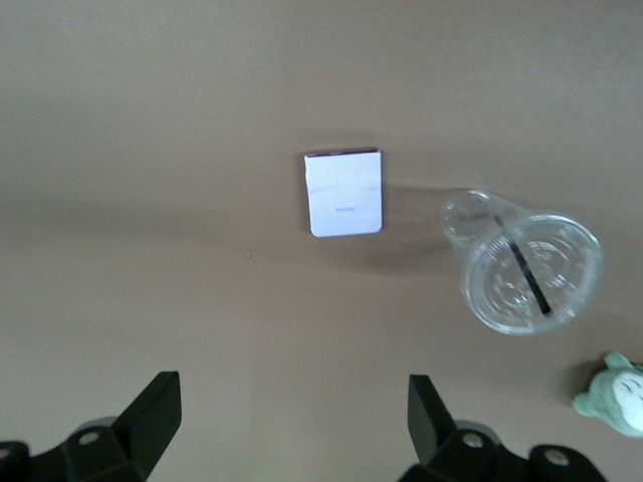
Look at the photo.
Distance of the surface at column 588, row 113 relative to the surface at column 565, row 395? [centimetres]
36.4
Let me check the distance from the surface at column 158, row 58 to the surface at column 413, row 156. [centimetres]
26.1
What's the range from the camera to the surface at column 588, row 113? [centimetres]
37.8
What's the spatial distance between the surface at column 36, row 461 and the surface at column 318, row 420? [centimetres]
47.1
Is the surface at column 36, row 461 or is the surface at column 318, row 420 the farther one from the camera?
surface at column 318, row 420
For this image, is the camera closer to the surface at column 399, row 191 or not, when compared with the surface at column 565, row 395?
yep
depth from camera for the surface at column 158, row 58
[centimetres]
35.8
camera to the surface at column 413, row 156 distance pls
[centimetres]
39.4
